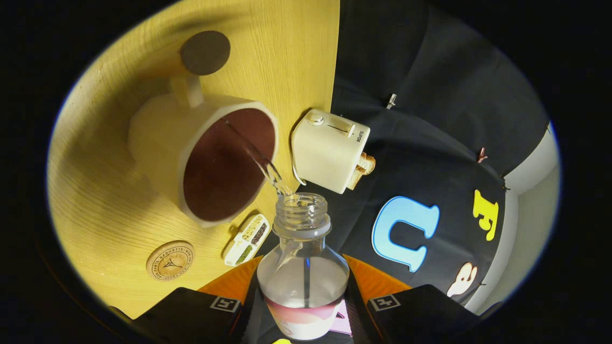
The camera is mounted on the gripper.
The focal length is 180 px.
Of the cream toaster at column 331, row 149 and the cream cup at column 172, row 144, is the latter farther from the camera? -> No
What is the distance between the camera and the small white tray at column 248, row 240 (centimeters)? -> 32.4 cm
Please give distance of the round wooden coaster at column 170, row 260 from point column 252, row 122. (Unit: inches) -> 9.0 in
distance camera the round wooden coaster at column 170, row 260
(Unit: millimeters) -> 153 mm
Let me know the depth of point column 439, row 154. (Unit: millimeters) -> 802 mm
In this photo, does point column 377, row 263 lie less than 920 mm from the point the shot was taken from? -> Yes
